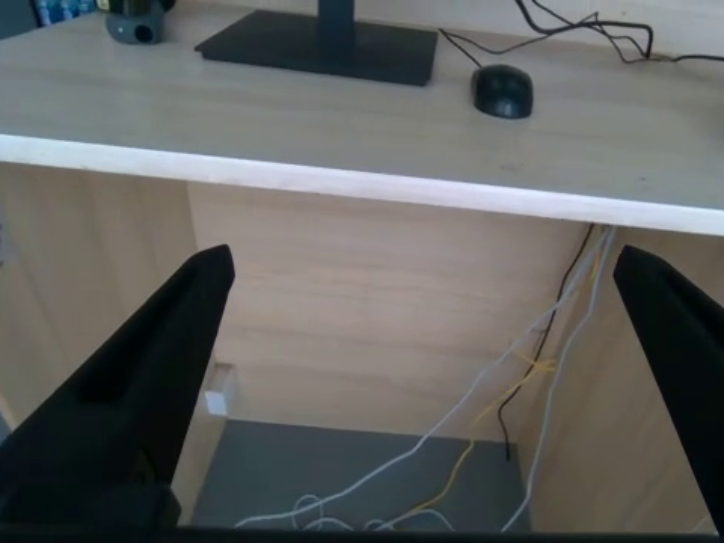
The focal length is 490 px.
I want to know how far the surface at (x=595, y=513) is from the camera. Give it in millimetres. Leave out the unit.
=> 761
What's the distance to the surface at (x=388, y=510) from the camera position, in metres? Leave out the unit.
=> 1.021
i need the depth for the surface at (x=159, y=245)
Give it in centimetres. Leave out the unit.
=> 74.5
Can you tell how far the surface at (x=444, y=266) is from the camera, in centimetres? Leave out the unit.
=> 86.9
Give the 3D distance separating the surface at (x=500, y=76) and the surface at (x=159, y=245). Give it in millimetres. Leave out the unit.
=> 549
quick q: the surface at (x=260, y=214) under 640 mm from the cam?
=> Nope.
